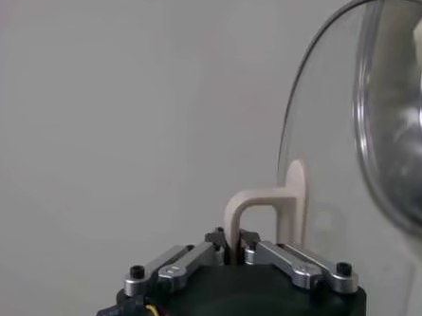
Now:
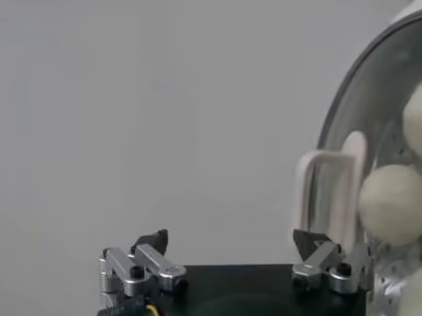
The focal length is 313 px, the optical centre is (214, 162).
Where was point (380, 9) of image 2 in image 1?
out of view
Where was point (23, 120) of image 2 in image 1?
[57, 16]
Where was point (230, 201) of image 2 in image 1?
[271, 88]
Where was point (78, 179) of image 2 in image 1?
[116, 73]
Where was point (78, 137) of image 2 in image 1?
[112, 28]
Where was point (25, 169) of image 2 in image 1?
[66, 66]
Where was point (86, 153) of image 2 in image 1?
[122, 45]
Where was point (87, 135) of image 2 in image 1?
[121, 26]
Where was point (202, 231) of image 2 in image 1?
[242, 120]
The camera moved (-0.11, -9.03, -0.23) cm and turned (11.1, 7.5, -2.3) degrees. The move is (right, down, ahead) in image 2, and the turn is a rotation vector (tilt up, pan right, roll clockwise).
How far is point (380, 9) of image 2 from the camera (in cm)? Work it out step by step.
Match in image 1: out of view, so can't triangulate
Estimated depth: about 57.9 cm
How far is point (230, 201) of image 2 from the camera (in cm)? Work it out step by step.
Match in image 1: (271, 88)
Lens distortion: small
Without the rotation = (271, 88) rotated by (-11.1, -7.5, 2.3) degrees = (230, 152)
Disparity in y = 152 - 201 = -49 px
Pixels from centre = 152 - 162 = -10 px
Depth = (focal length * move down - pixels from centre * move ahead) / disparity = (313 * (-9.03) - (-10) * (-0.23)) / (-49) = (-2826.39 - 2.3) / (-49) = -2828.69 / (-49) = 57.7 cm
